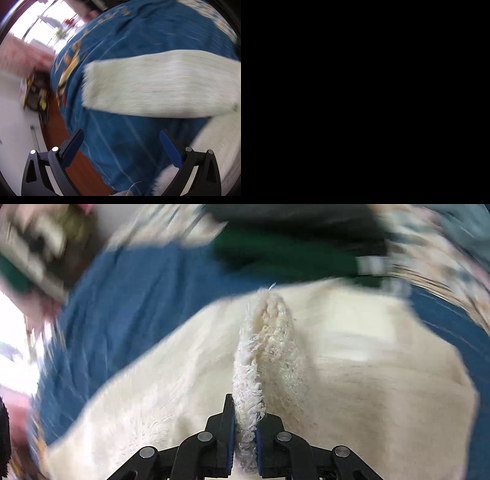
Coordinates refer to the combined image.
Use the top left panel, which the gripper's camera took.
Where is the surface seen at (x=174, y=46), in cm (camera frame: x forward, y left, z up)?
(17.7, -13.9, 14.7)

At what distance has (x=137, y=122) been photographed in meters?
0.18

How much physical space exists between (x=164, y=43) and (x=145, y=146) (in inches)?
10.00

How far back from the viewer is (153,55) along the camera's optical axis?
0.578ft

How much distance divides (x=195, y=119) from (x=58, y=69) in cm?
48.6

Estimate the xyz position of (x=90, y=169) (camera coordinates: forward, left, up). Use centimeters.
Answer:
(80.3, 35.4, -75.1)

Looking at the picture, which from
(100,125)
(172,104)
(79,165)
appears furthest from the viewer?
(79,165)

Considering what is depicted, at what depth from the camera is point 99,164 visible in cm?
18.8

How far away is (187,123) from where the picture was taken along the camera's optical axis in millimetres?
141

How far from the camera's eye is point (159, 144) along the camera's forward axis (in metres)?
0.15

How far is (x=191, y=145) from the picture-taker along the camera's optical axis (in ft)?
0.42

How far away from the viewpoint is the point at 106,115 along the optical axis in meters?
0.20

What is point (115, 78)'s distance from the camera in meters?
0.21

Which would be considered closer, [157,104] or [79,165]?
[157,104]

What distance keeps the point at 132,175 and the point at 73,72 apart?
329 mm

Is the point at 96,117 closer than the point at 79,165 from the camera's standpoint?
Yes

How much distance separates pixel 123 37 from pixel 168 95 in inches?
8.51
